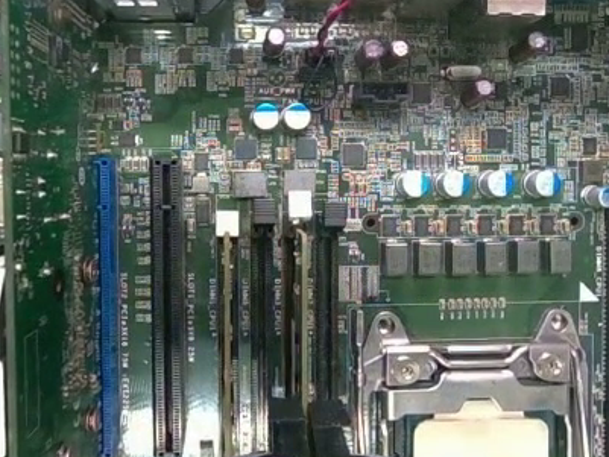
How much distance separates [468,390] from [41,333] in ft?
0.419

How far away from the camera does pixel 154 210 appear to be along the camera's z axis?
7.04 inches

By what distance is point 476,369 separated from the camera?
19.3cm

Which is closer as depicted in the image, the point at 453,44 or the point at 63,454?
the point at 63,454

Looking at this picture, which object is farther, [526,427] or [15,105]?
[526,427]

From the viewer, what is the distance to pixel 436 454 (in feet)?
0.627

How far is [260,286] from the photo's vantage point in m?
0.187

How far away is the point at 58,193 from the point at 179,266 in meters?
0.055

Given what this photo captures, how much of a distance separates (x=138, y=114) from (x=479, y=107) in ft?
0.351

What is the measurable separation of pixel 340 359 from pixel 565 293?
75mm

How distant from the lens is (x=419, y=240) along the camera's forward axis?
7.48 inches

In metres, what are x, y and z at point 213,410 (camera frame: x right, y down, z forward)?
(-0.029, 0.057, 0.190)

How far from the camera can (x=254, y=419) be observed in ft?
0.611

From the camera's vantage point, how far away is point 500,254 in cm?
18.9

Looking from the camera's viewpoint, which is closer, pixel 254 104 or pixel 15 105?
pixel 15 105

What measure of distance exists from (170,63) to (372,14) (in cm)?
6.4

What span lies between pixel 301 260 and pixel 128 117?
0.069 meters

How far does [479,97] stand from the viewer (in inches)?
7.23

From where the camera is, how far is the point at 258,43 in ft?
0.603

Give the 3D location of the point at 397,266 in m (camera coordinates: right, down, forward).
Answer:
(0.028, 0.011, 0.187)

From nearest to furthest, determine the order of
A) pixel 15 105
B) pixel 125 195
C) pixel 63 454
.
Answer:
pixel 15 105, pixel 63 454, pixel 125 195

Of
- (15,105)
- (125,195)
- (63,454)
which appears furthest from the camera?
(125,195)

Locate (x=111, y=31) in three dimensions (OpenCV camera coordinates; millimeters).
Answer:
(-59, -61, 178)
